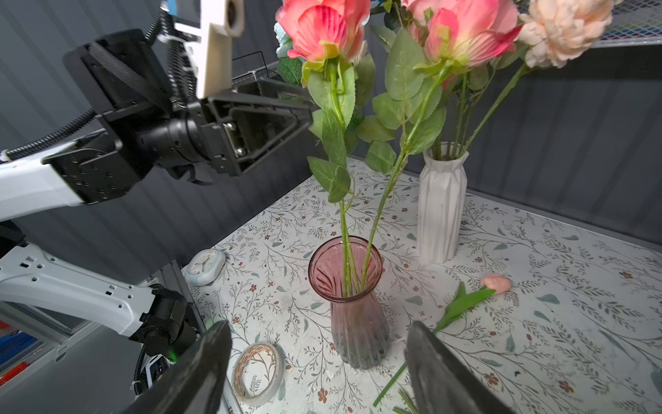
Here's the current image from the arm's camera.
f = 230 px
the surface at (78, 106) distance from viewpoint (inches): 20
closer to viewer the surface at (166, 348) vs the surface at (553, 186): surface at (166, 348)
deeper object, the surface at (471, 263) vs the surface at (518, 363): surface at (471, 263)
larger camera distance the surface at (433, 384) or the surface at (563, 181): surface at (563, 181)
true distance the surface at (563, 181) to the surface at (166, 348) (inches): 35
d(the surface at (78, 106), the surface at (471, 263)) (inches): 36
